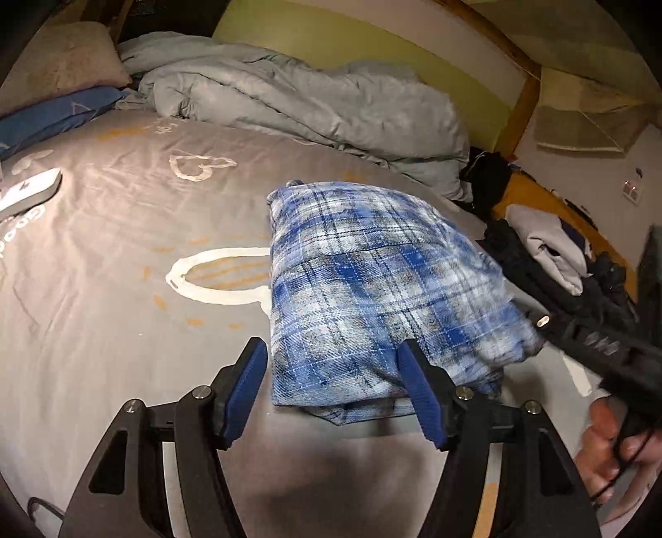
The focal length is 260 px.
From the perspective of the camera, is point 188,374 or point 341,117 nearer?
point 188,374

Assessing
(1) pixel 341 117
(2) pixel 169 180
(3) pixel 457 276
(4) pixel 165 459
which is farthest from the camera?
(1) pixel 341 117

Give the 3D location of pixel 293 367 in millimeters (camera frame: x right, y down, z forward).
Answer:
(-18, 45, 120)

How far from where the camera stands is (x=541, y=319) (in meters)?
0.132

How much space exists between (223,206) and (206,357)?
0.195 metres

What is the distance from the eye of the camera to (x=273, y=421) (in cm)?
12.6

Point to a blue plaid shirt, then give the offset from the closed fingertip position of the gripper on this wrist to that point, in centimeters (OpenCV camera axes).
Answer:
[364, 290], offset (2.0, -2.7, 0.9)

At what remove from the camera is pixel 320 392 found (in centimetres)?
11.4

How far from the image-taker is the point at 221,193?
0.301m

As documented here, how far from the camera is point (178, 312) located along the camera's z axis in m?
0.151

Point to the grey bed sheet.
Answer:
[104,290]

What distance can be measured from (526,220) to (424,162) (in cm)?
38.6

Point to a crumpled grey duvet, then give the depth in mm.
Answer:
(310, 99), 593 mm

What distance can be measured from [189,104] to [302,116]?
32.5 cm

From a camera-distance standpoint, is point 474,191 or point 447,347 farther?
point 474,191

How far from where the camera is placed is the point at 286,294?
0.473 ft

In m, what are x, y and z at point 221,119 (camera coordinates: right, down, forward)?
(-0.288, -0.416, 0.539)

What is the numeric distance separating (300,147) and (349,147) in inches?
6.54

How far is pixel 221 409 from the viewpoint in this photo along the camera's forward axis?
66 millimetres

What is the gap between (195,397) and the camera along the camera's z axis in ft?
0.223
